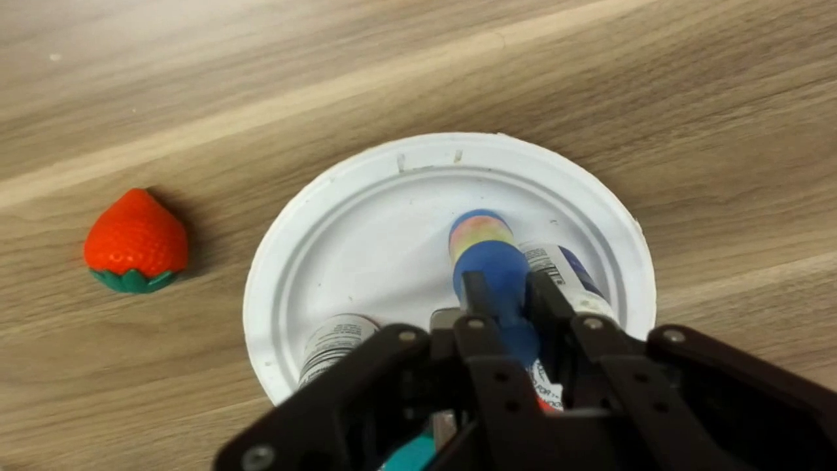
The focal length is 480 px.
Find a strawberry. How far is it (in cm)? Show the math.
Location: (135, 244)
Edge pixels: (101, 216), (172, 281)
Size in the image = sqrt((172 - 101)^2 + (281 - 216)^2) = 96 px
Actual size: about 4.2 cm
Depth = focal length * actual size / size in the image = 480 * 4.2 / 96 = 21.0 cm
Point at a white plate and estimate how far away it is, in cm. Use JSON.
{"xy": [353, 247], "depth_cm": 25.3}
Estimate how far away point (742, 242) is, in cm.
25.9
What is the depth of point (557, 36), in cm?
21.8
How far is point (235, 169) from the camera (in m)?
0.240
